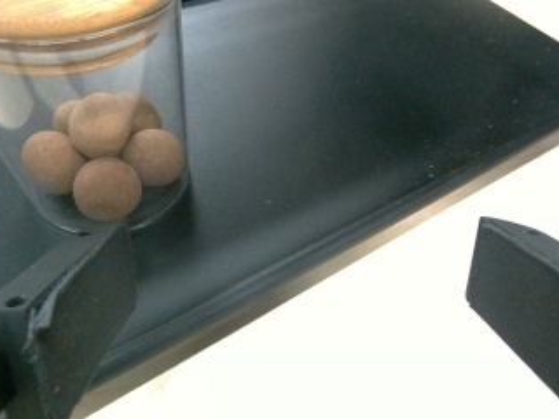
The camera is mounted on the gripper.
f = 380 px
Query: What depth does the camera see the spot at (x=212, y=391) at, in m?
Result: Roughly 0.13 metres from the viewpoint.
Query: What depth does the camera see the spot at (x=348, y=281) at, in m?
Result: Roughly 0.16 metres from the viewpoint.
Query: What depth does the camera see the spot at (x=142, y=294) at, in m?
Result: Roughly 0.13 metres from the viewpoint.
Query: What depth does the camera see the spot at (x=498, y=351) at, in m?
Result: Roughly 0.15 metres from the viewpoint.
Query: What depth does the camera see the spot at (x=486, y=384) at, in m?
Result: Roughly 0.14 metres from the viewpoint.
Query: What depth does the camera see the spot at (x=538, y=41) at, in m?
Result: Roughly 0.27 metres from the viewpoint.
